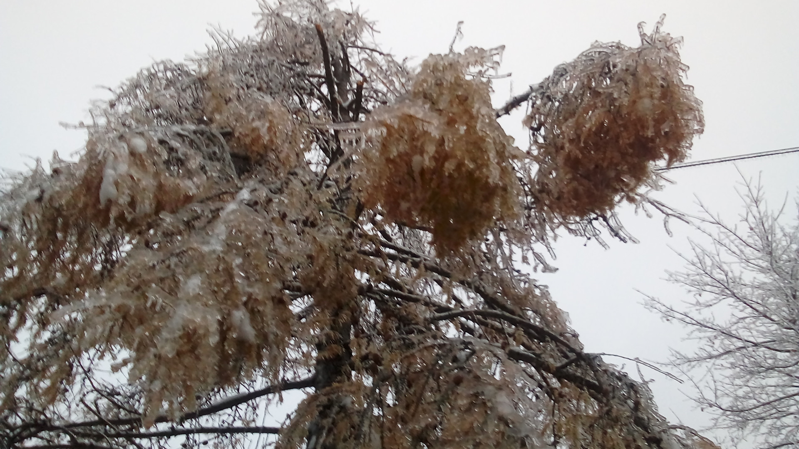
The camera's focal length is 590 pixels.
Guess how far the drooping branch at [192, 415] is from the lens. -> Approx. 209.2 cm
